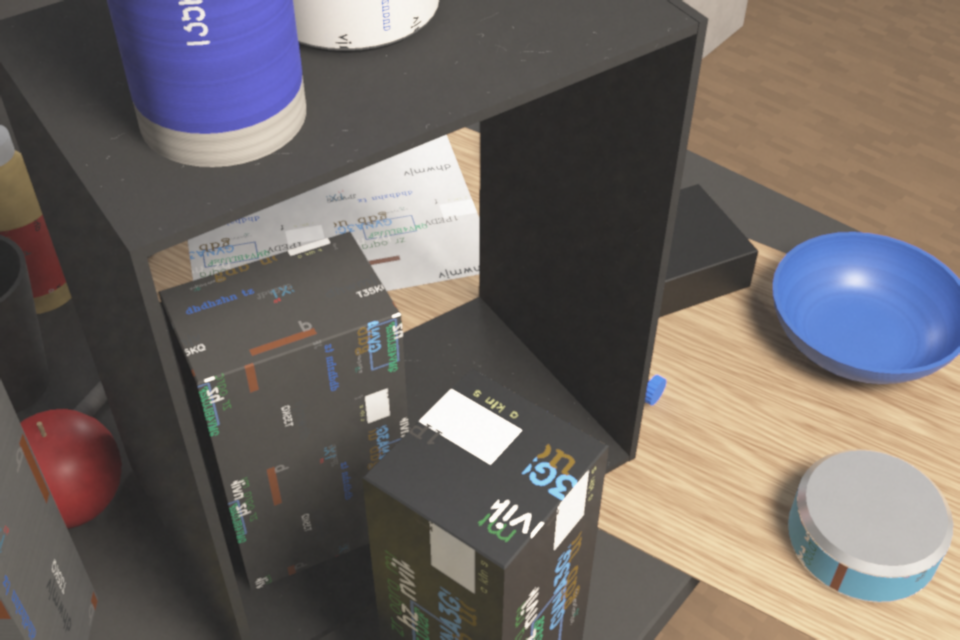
Looking at this photo, what's the depth of the point at 43,154?
Options: 48.0 cm | 28.6 cm
Answer: 48.0 cm
Work out how far the box seen at 291,397 is from the camera's viewpoint.
Options: 182.1 cm | 55.9 cm | 100.9 cm
Answer: 55.9 cm
how far is the box seen at 291,397 from the can seen at 870,525 in real life
Options: 15.2 cm | 22.3 cm | 32.5 cm
Answer: 32.5 cm
What is the distance between the point at 55,174 and the bowl seen at 869,307, measured point to point?
Options: 177.4 cm | 55.0 cm | 98.8 cm | 30.6 cm
Answer: 55.0 cm
